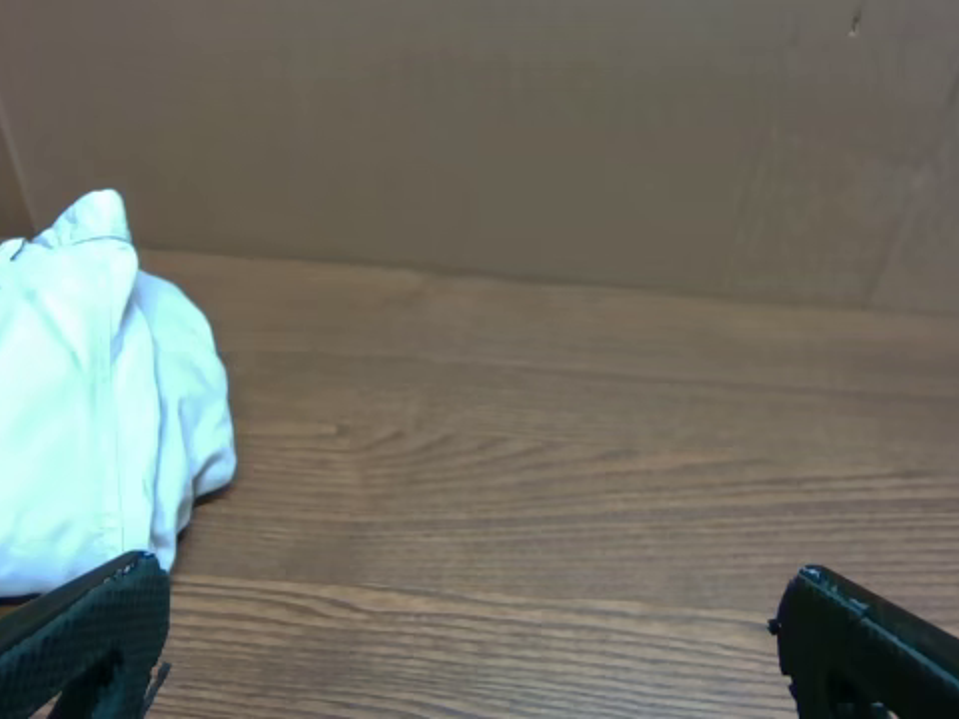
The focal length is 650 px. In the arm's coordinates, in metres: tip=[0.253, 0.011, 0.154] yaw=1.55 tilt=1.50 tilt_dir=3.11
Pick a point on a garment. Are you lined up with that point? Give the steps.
Garment: at (34, 428)
Where the gripper would land if it went straight down: below the image
Offset right in the image ≈ -0.180 m
Offset up in the image ≈ 0.158 m
Image right, in the arm's axes = (cos(yaw), sin(yaw)) = (cos(1.55), sin(1.55)) = (0.021, 1.000)
Image up, in the arm's axes = (-sin(yaw), cos(yaw)) = (-1.000, 0.021)
Move = offset right × image right + offset up × image up = -0.180 × (0.021, 1.000) + 0.158 × (-1.000, 0.021) = (-0.162, -0.177) m
Target = tip + move = (0.253, 0.011) + (-0.162, -0.177) = (0.091, -0.166) m
Length of the move = √((-0.162)² + (-0.177)²) = 0.240 m
Lined up (within 0.02 m)? 0.240 ≥ 0.02, so no
